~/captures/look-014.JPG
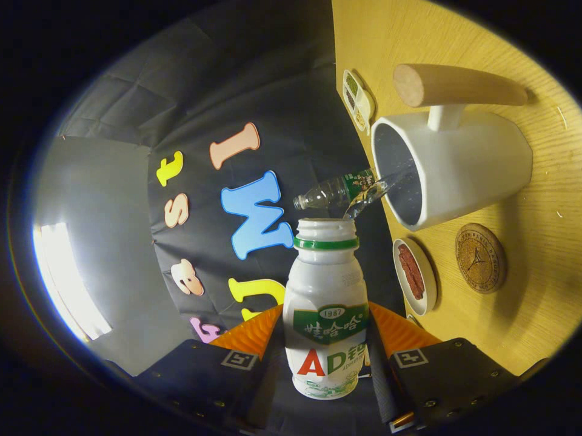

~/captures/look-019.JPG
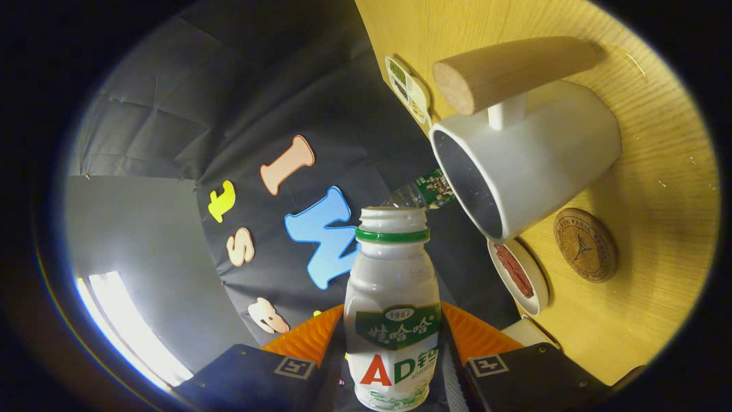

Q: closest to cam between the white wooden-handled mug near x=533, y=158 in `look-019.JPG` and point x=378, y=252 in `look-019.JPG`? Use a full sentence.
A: Looking at the white wooden-handled mug near x=533, y=158 in `look-019.JPG` and point x=378, y=252 in `look-019.JPG`, what sits nearer the lens is the white wooden-handled mug near x=533, y=158 in `look-019.JPG`.
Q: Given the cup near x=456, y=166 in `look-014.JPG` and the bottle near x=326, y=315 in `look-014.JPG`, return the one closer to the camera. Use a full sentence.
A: Between the cup near x=456, y=166 in `look-014.JPG` and the bottle near x=326, y=315 in `look-014.JPG`, the one that comes first in depth is the cup.
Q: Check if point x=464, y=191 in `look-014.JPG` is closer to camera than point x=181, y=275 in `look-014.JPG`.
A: yes
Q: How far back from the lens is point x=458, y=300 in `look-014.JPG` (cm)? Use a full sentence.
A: Relative to the camera, point x=458, y=300 in `look-014.JPG` sits at a depth of 17.0 centimetres.
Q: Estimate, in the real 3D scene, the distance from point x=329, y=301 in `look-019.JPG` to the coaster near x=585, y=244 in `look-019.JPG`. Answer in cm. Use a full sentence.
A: distance from point x=329, y=301 in `look-019.JPG` to the coaster near x=585, y=244 in `look-019.JPG` is roughly 88.5 centimetres
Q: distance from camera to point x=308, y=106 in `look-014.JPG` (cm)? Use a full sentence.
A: The estimated depth of point x=308, y=106 in `look-014.JPG` from the camera is 79.4 centimetres.
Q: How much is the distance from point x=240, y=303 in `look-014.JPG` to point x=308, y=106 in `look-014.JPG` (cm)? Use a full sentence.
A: The vector from point x=240, y=303 in `look-014.JPG` to point x=308, y=106 in `look-014.JPG` has a length of 111.9 centimetres.
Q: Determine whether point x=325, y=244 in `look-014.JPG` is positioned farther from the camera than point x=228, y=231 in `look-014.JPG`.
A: no
